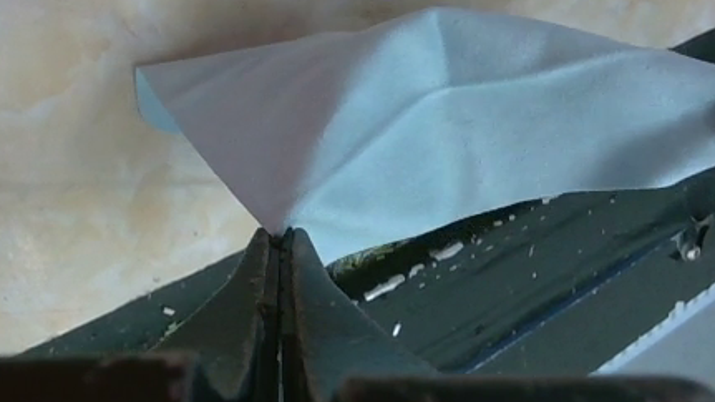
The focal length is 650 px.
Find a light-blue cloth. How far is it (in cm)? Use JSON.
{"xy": [423, 120], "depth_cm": 15.1}
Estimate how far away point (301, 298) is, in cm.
10.2
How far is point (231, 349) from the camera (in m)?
0.082
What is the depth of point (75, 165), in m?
0.190
